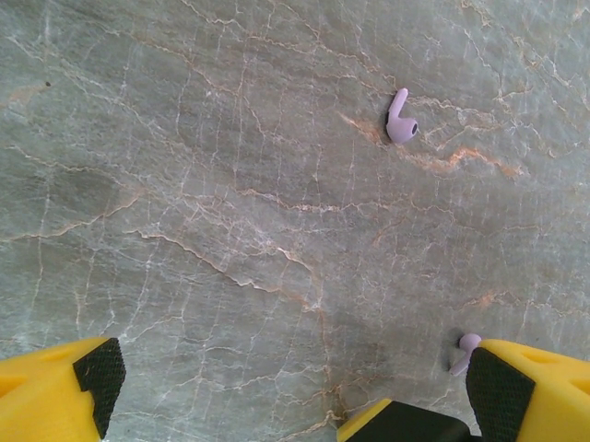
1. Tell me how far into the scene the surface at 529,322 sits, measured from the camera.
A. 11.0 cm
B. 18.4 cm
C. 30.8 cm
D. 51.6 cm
C
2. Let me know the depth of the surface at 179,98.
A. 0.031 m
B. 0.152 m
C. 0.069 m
B
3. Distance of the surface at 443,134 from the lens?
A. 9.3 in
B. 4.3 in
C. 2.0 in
A
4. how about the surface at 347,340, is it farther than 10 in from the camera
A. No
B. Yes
A
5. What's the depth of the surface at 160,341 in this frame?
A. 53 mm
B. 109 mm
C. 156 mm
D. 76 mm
C
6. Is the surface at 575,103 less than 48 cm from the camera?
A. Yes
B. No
A
